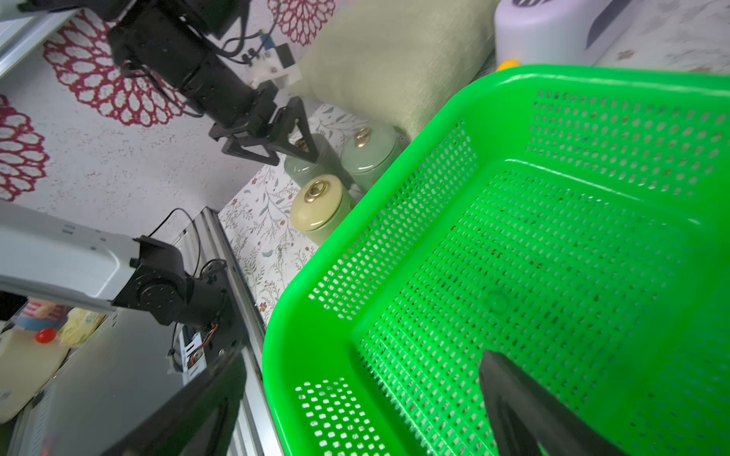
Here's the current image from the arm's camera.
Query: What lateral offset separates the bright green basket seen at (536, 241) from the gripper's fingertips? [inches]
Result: 7.0 inches right
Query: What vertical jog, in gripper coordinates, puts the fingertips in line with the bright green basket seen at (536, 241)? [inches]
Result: 1.8 inches down
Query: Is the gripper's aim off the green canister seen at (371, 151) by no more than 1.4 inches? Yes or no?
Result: yes
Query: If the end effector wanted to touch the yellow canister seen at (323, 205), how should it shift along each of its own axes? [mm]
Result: 49 millimeters left, 31 millimeters down, 222 millimeters forward
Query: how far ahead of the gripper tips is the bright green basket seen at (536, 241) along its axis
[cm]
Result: 16.5 centimeters
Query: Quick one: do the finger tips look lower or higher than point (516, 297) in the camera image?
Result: lower
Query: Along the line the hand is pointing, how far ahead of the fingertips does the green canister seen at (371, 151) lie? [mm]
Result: 262 millimeters
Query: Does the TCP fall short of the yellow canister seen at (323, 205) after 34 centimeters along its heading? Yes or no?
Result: no
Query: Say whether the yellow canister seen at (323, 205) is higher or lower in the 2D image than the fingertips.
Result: higher
